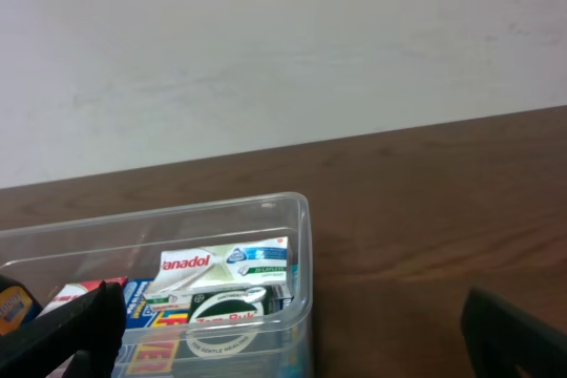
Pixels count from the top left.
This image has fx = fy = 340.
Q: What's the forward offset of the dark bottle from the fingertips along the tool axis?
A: 164 millimeters
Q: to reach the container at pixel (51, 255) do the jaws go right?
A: No
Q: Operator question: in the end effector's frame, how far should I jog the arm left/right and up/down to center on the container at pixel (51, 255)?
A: Left 244 millimeters; down 132 millimeters
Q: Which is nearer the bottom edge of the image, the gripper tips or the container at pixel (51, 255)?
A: The gripper tips
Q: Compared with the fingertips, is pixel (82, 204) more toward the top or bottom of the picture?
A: Top
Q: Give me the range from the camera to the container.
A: 340 millimeters
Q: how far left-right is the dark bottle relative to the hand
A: Left 271 millimeters
